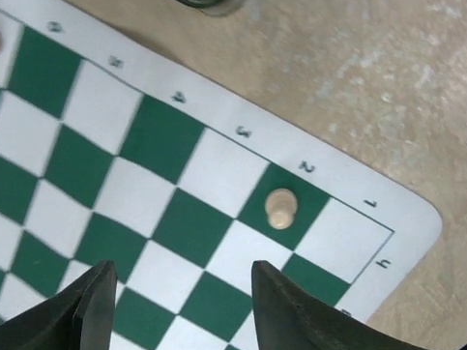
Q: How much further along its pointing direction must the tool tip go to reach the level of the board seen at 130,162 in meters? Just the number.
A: 0.090
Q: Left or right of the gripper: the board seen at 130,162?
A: left
